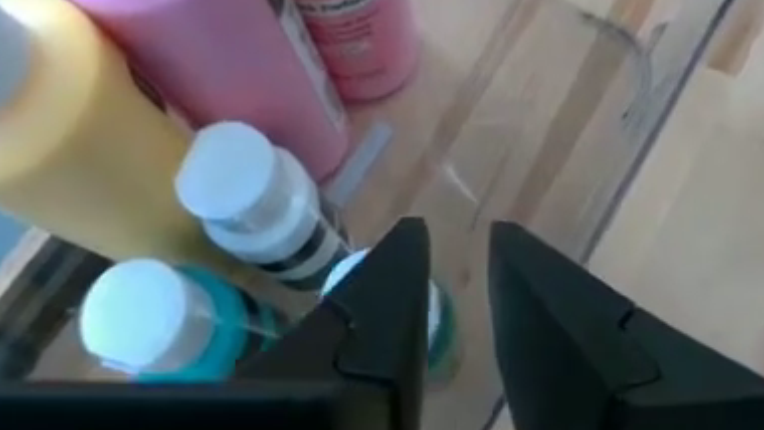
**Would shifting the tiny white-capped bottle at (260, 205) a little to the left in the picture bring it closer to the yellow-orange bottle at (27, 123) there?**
yes

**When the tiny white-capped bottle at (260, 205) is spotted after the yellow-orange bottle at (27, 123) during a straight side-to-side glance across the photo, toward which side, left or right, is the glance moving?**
right

